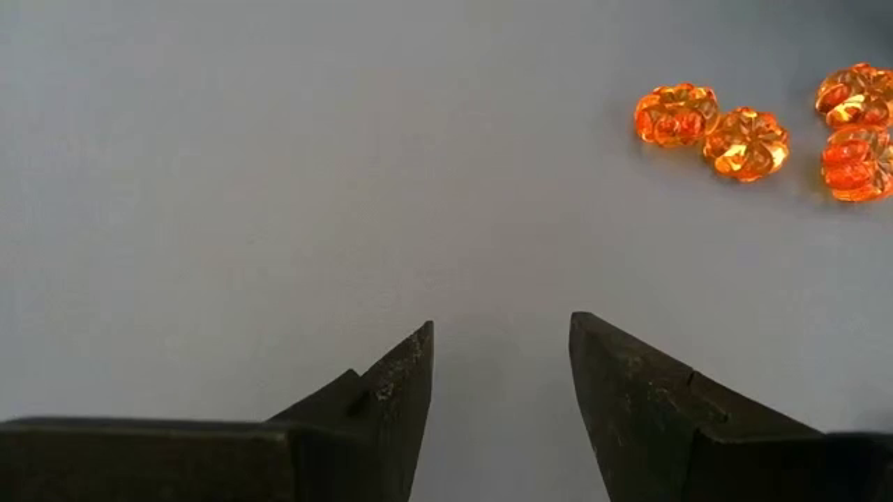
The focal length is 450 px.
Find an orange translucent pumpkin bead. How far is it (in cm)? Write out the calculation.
Location: (677, 112)
Edges: (672, 87), (680, 144)
Apparent size = √((680 − 672)² + (144 − 87)²) = 58 px
Physical size ≈ 1.9 cm
Depth = focal length × physical size ÷ apparent size = 450 × 1.9 ÷ 58 = 14.7 cm
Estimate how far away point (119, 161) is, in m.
0.15
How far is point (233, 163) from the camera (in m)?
0.15
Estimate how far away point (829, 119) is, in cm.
15.9
